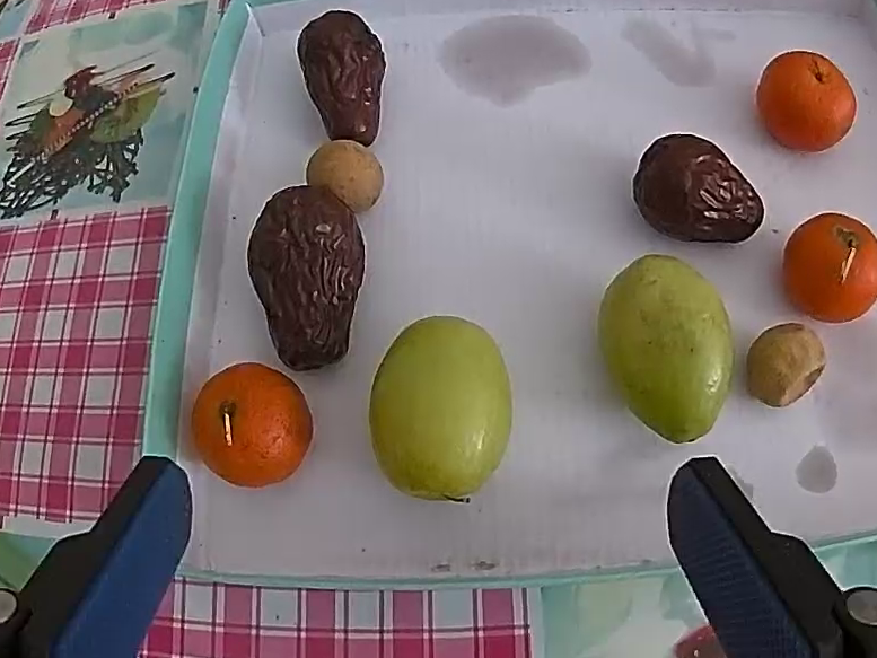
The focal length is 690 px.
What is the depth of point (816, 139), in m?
0.224
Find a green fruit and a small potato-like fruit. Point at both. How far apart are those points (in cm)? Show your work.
Green fruit: at (443, 383), depth ≈ 18.1 cm
Small potato-like fruit: at (343, 169), depth ≈ 22.8 cm
Difference in the image plane ≈ 7.1 cm
Depth difference = 22.8 - 18.1 = 4.7 cm
Straight-line distance = sqrt(difference in the image plane^2 + depth difference^2) = sqrt(7.1^2 + 4.7^2) = 8.5 cm
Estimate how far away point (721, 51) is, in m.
0.266
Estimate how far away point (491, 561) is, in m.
0.191
